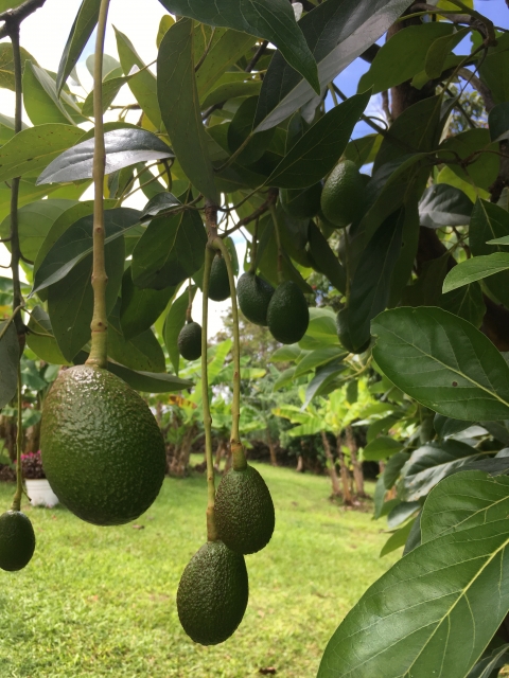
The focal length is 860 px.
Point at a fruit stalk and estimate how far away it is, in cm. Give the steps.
Location: (235, 400)
Opposite edges: (218, 237), (240, 468)
Span in the image = √((240 - 218)² + (468 - 237)²) = 232 px
Actual span ≈ 17.6 cm
Distance = focal length · actual span / span in the image = 860 · 17.6 / 232 = 65.2 cm
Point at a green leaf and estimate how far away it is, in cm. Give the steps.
Location: (185, 107)
Opposite edges: (170, 29), (206, 196)
Span in the image = √((206 - 170)² + (196 - 29)²) = 171 px
Actual span ≈ 13.4 cm
Distance = focal length · actual span / span in the image = 860 · 13.4 / 171 = 67.4 cm
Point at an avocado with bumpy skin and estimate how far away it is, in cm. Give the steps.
Location: (100, 447)
Opposite edges: (74, 367), (125, 521)
Span in the image = √((125 - 74)² + (521 - 367)²) = 162 px
Actual span ≈ 10.8 cm
Distance = focal length · actual span / span in the image = 860 · 10.8 / 162 = 57.3 cm
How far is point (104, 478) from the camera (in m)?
0.556
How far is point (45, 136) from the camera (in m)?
0.821
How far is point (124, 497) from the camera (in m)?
0.561
